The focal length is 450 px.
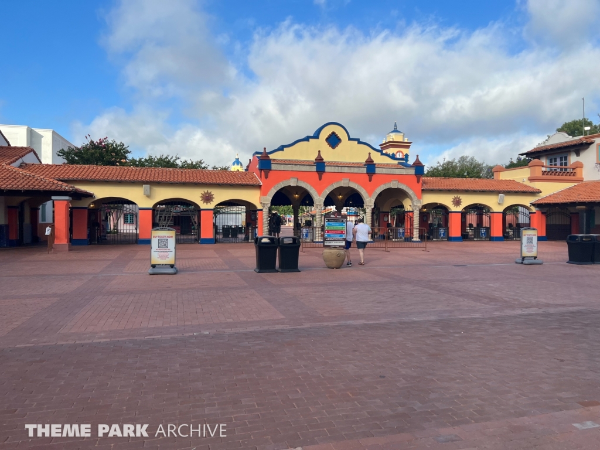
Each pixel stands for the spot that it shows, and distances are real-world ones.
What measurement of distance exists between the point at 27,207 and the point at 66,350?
24081 millimetres

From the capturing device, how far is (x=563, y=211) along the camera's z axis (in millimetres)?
33156

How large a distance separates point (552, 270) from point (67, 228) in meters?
20.7

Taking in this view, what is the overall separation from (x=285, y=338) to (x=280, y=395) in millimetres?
2040

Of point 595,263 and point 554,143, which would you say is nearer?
point 595,263

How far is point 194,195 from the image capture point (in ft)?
88.8

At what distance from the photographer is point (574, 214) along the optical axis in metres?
32.4

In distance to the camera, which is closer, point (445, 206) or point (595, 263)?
point (595, 263)

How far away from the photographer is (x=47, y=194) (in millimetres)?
21781

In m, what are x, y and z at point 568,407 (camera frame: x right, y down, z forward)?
(2.64, 1.79, 4.45)

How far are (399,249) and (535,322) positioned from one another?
637 inches

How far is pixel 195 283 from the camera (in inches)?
468

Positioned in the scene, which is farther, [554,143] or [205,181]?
[554,143]

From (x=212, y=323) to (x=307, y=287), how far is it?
4054mm

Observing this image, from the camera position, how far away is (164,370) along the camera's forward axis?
5.40m

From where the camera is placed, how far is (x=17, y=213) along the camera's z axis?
24.2 meters

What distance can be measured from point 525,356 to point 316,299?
467 cm

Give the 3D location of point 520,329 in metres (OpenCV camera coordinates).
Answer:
(3.55, 1.69, 7.31)

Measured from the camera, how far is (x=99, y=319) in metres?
7.87

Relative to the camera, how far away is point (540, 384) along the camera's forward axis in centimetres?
502

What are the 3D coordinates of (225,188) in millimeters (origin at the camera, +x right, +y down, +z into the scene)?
(-4540, -2190, 27516)

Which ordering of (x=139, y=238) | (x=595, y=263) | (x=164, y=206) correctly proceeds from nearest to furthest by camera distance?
(x=595, y=263) < (x=139, y=238) < (x=164, y=206)

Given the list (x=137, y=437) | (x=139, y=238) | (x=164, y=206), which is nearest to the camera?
(x=137, y=437)
